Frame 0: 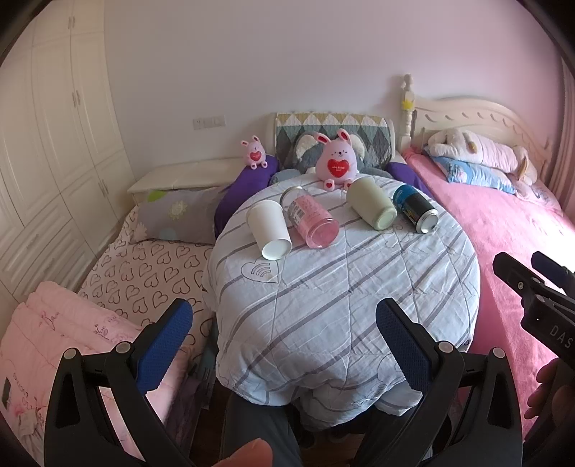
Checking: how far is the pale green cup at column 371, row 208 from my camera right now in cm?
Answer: 41.5 cm
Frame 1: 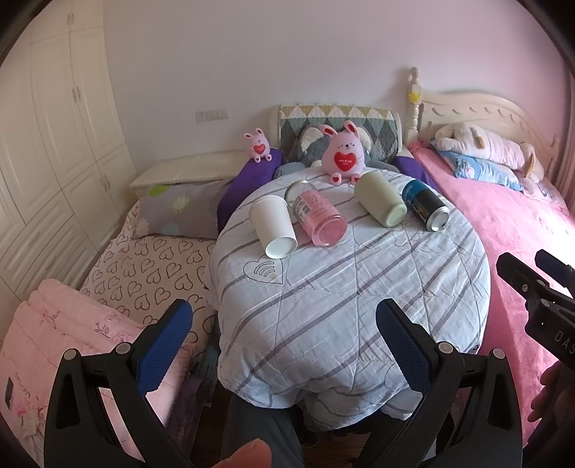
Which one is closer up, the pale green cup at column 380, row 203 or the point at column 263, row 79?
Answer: The pale green cup at column 380, row 203
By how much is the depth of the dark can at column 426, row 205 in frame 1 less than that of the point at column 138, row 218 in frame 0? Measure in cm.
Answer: 81.0 cm
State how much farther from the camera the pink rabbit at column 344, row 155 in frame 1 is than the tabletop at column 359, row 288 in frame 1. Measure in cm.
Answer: 20.7 cm
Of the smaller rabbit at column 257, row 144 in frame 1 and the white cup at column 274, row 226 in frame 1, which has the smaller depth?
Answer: The white cup
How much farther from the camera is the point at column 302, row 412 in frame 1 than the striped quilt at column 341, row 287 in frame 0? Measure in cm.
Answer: 7.1 cm
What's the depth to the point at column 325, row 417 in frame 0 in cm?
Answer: 31.5 cm
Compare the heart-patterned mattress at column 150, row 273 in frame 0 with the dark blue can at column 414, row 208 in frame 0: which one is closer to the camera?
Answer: The dark blue can
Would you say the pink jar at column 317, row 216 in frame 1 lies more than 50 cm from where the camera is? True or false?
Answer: False
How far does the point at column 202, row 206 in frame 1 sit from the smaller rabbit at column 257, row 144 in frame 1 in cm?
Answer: 42.4 cm
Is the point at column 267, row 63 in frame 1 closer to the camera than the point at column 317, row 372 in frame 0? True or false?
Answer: False
